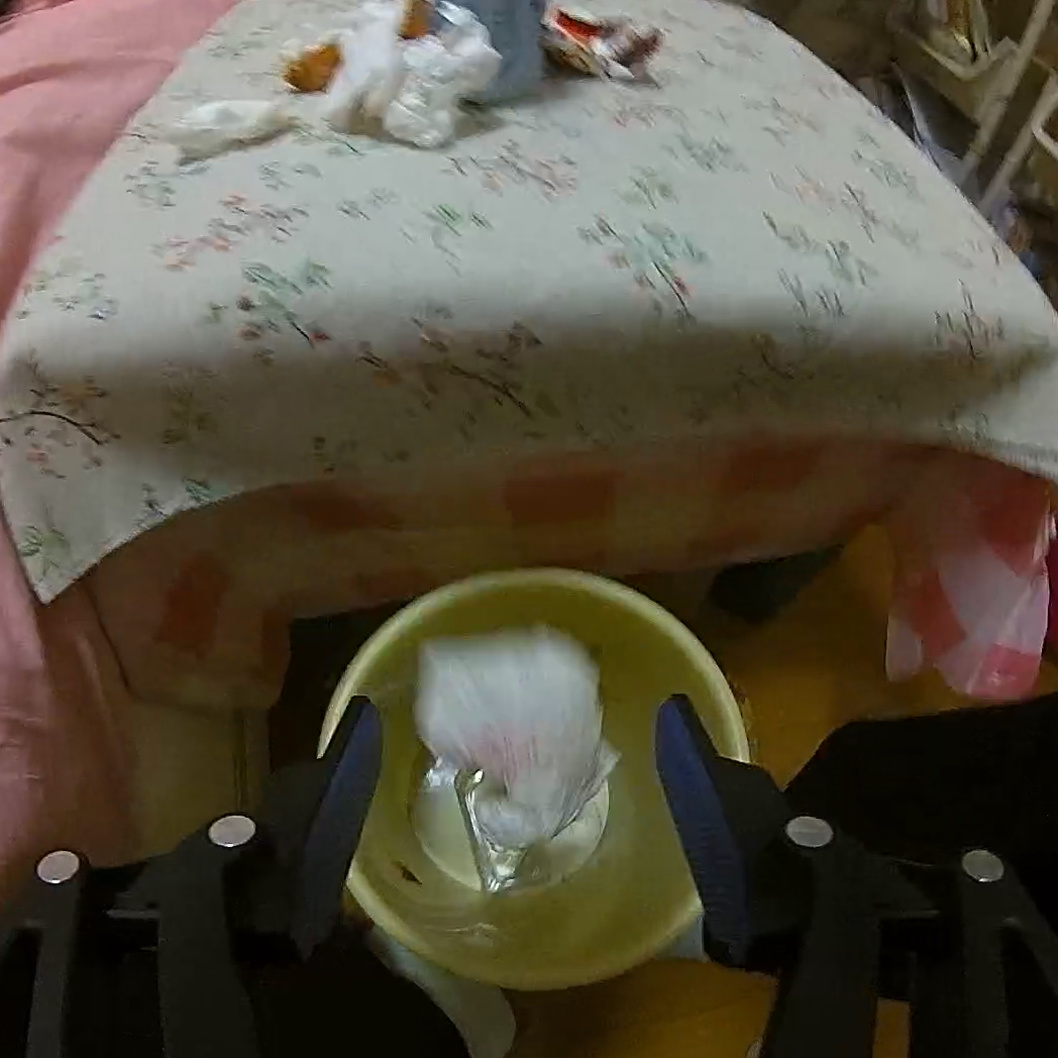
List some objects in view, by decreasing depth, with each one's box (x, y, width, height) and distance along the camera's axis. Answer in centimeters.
1. yellow plastic bin: [322, 569, 428, 420], 33.6 cm
2. white crumpled tissue: [415, 627, 203, 262], 27.4 cm
3. red snack wrapper: [543, 7, 119, 75], 27.2 cm
4. white crumpled tissue: [165, 99, 132, 59], 22.8 cm

